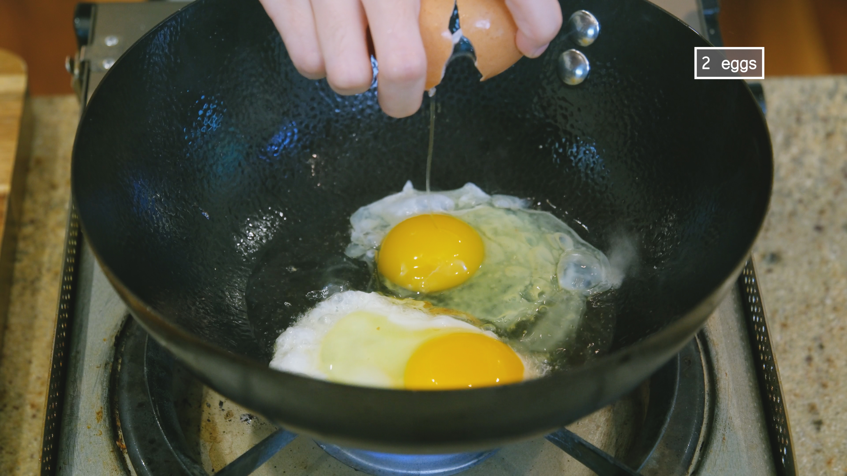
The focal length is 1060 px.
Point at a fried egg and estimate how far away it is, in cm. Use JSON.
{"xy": [483, 260], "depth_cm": 42.6}
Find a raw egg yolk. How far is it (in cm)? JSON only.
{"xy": [462, 363], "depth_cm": 36.0}
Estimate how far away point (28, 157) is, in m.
0.496
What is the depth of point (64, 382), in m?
0.383
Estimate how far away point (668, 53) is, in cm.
40.1
